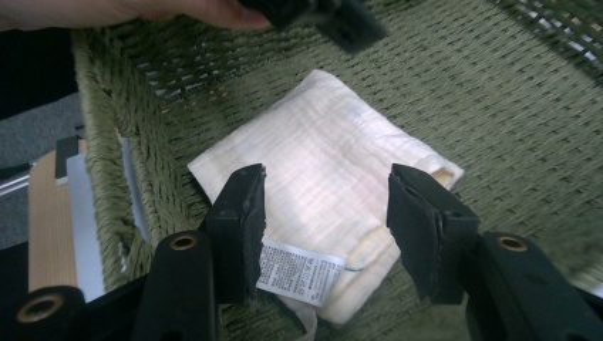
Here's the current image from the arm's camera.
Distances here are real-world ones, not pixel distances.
The distance of the spot at <427, 30> from the spot at <108, 225> is about 13 inches.
The distance of the spot at <164, 161> from the cloth at <320, 149> is about 4 inches.
The distance of the spot at <452, 74> from the spot at <141, 135> is about 10 inches.
The distance of the spot at <441, 235> from the spot at <588, 77> is about 12 inches.
From where the picture was taken, the cloth at <320, 149> is about 9 inches away.
Looking at the spot at <452, 74> and the spot at <108, 225>, what sits nearer the lens is the spot at <108, 225>.
Between the spot at <441, 235> and the spot at <588, 77>, the nearer to the camera turns out to be the spot at <441, 235>.
